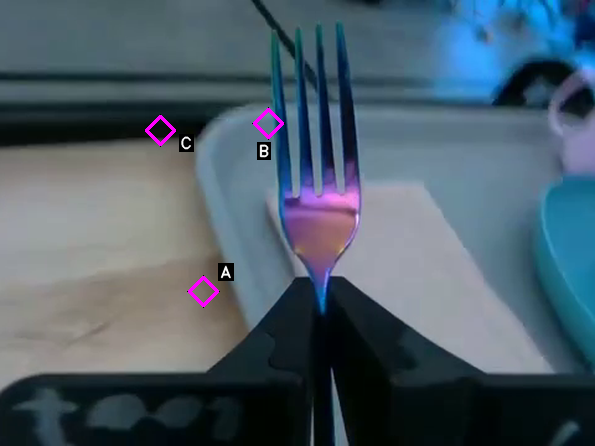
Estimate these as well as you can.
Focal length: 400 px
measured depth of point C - 261 millimeters
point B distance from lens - 278 millimeters
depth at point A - 203 millimeters
